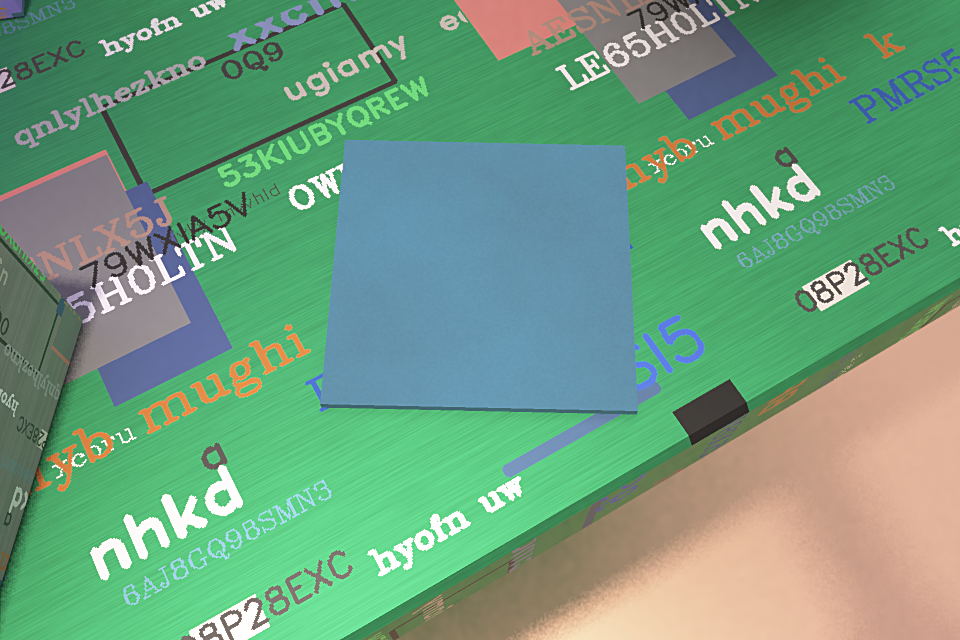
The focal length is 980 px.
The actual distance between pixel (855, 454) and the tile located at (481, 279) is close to 0.99 m.
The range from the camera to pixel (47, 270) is 0.24 m.
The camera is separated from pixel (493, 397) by 0.22 m.
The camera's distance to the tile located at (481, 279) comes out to 0.24 m.
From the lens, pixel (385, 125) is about 0.26 m away.
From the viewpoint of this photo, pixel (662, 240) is 0.24 m away.
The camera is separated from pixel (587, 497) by 0.22 m.
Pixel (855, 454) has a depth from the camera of 1.12 m.
